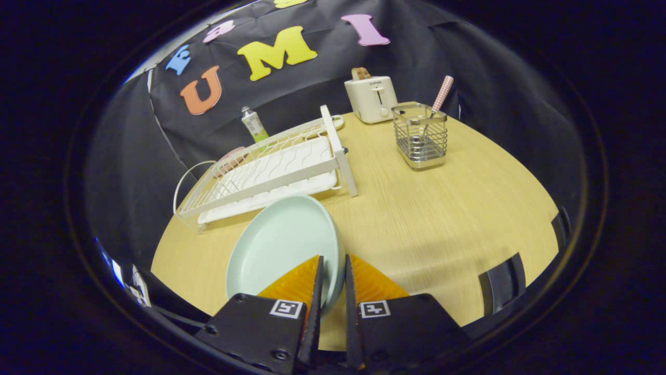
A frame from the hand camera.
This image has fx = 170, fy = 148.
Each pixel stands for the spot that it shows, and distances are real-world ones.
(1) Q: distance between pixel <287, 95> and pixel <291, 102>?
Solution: 1.9 inches
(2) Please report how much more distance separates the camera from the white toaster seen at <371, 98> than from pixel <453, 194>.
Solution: 7.9 inches
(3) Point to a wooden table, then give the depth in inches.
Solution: <442, 219>, 7.0 inches
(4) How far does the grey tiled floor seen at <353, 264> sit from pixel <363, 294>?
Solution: no grey tiled floor in this image
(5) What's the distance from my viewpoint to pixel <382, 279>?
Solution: 3.8 inches
